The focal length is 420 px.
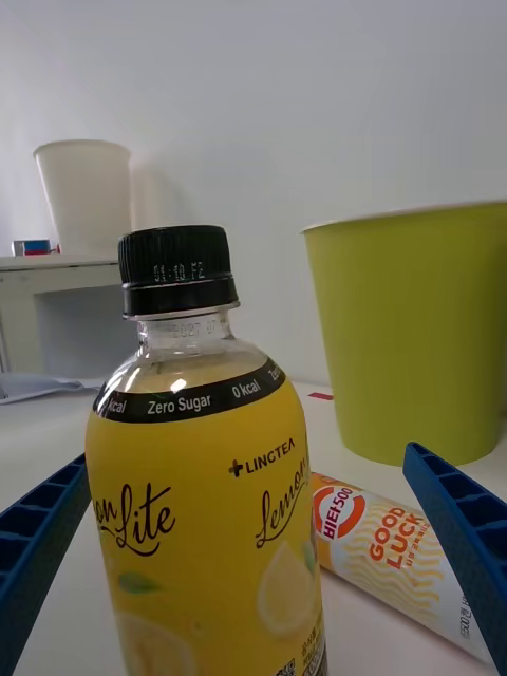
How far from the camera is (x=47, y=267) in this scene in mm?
840

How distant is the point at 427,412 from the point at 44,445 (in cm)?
47.6

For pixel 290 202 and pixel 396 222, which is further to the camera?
pixel 290 202

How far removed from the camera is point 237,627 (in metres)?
0.099

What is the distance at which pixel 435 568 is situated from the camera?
0.647 feet

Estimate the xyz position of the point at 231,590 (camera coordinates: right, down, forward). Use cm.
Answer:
(-0.5, 6.0, 9.8)

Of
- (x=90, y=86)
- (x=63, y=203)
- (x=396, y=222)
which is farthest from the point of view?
(x=90, y=86)

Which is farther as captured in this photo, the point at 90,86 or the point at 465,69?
the point at 90,86

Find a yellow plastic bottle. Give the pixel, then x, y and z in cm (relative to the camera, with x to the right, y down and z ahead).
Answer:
(206, 496), at (-1.0, 3.6, 9.4)

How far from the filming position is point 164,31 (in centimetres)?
76.6

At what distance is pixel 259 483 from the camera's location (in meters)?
0.098

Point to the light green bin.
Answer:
[413,333]

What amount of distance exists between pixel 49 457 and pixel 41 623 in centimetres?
28.1

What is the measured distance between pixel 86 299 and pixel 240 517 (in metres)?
1.160

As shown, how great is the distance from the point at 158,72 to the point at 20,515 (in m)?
0.901

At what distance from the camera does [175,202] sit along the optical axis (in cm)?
86.1

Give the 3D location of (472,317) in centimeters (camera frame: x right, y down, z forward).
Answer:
(18.4, -1.8, 34.4)

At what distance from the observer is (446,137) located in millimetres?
446

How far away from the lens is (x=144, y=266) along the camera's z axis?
106mm
